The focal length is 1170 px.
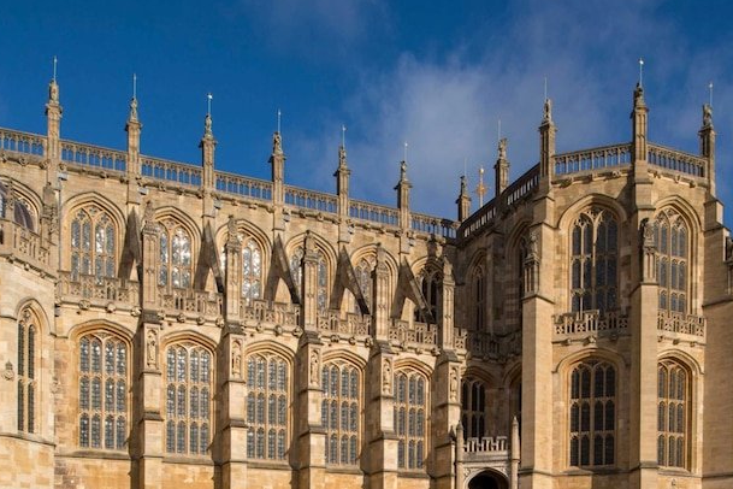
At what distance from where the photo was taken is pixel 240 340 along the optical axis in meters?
48.3

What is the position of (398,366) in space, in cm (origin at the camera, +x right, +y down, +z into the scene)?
(147, 554, 5299)

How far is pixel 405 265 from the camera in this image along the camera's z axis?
58369 mm

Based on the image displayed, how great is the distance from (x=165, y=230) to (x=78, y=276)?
23.4ft

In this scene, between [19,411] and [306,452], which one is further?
[306,452]

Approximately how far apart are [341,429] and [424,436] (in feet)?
13.6

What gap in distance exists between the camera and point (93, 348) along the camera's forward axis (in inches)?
1821

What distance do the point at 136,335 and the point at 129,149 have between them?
31.2 ft

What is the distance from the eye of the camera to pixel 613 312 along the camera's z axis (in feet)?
162

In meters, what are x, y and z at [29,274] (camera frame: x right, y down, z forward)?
(-11.47, 1.00, 39.47)

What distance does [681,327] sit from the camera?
4964 cm

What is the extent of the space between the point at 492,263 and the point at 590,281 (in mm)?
6247

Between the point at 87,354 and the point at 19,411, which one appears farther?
the point at 87,354

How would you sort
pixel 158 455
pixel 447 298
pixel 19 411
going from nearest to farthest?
pixel 19 411 → pixel 158 455 → pixel 447 298

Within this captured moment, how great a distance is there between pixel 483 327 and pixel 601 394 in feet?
30.5

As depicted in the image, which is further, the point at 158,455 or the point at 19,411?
the point at 158,455

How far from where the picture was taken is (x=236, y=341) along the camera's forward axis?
48127 mm

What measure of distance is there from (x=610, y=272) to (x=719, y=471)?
9.26 metres

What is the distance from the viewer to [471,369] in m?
54.1

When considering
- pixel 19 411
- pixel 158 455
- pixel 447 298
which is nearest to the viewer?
pixel 19 411

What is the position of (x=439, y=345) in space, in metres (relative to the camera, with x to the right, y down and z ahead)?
(3.36, 4.60, 53.60)

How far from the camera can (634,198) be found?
49573 millimetres

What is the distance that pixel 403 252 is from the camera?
58.7 meters
